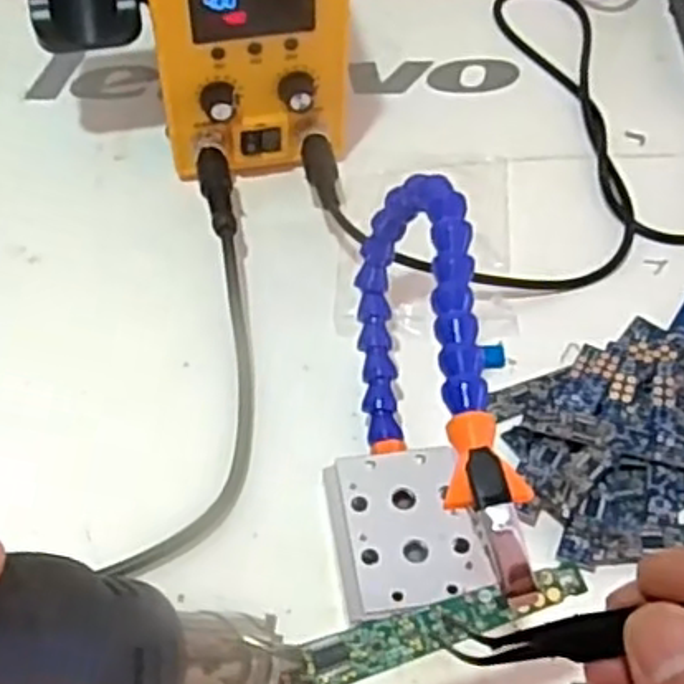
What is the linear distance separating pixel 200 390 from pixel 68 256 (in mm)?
115

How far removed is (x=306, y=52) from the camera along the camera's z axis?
460mm

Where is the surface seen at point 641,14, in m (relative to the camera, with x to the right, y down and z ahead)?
(0.189, -0.208, 0.608)

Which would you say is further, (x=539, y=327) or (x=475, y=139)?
(x=475, y=139)

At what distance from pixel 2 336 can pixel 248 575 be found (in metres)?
0.17

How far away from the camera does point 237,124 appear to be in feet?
1.58

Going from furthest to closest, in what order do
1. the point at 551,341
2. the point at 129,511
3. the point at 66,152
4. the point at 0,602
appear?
1. the point at 66,152
2. the point at 551,341
3. the point at 129,511
4. the point at 0,602

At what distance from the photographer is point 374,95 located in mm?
553

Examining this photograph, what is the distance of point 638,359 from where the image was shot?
0.44 metres

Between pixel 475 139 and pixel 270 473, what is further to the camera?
pixel 475 139

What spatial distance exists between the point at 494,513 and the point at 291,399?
0.17 m

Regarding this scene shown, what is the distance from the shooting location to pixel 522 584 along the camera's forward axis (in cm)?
27.5

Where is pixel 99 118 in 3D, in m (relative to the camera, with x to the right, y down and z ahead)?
(-0.143, -0.132, 0.542)

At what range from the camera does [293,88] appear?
47.3 centimetres

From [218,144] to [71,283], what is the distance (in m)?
0.11

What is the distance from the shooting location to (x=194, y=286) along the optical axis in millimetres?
463

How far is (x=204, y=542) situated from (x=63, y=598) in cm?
23.0

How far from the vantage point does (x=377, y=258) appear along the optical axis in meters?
0.42

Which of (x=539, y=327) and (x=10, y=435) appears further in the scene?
(x=539, y=327)

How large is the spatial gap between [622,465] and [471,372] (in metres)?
0.12

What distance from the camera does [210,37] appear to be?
0.44 m

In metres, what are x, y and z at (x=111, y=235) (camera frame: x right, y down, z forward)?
(-0.123, -0.057, 0.490)

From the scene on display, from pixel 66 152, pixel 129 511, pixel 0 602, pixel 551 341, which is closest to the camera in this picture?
pixel 0 602
